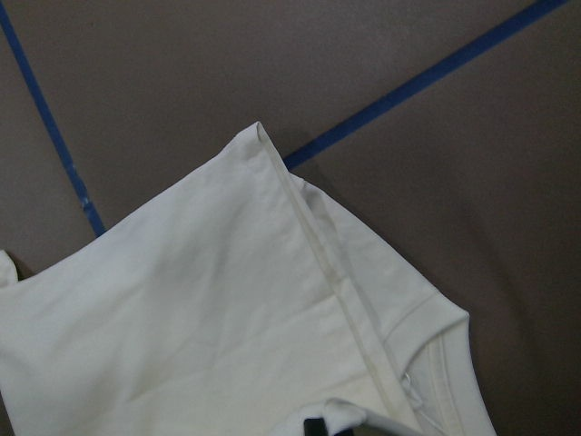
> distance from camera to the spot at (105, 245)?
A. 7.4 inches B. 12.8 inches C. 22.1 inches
B
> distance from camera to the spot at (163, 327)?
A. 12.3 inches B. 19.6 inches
A
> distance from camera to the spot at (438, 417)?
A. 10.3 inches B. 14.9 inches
A
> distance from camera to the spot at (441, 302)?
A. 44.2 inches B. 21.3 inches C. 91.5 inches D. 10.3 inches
D
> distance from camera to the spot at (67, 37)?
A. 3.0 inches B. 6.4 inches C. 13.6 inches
C
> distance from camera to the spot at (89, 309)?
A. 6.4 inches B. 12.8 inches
B
